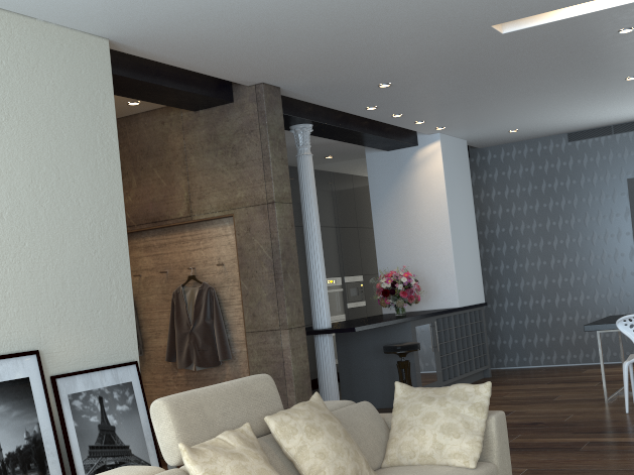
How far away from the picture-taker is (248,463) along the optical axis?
132 inches

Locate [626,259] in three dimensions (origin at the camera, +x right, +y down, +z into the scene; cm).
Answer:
(388, 28, 1126)

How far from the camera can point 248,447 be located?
3.47 m

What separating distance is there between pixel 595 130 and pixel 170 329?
6.50m

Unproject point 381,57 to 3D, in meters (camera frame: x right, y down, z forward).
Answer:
(0.49, -1.36, 6.79)

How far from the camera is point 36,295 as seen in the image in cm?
483

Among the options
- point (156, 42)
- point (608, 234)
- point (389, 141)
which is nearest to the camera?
point (156, 42)

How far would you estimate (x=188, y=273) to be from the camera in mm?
7642

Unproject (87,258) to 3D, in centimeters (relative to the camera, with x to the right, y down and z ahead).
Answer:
(-134, 12, 520)

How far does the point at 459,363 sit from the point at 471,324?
0.79 m

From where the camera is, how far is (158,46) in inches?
232

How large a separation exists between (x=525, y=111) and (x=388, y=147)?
168cm

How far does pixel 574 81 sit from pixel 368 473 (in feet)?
18.1

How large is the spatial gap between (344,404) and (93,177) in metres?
2.03

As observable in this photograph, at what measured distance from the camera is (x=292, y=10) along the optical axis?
17.8ft

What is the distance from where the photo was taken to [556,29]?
6.52 m

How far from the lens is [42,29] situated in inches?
201

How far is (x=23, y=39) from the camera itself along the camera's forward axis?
4.98 metres

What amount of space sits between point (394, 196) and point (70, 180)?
6.14 meters

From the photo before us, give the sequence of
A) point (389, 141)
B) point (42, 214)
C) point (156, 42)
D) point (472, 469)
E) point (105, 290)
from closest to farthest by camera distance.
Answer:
1. point (472, 469)
2. point (42, 214)
3. point (105, 290)
4. point (156, 42)
5. point (389, 141)

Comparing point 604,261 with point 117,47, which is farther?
point 604,261

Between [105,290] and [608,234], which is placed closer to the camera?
[105,290]
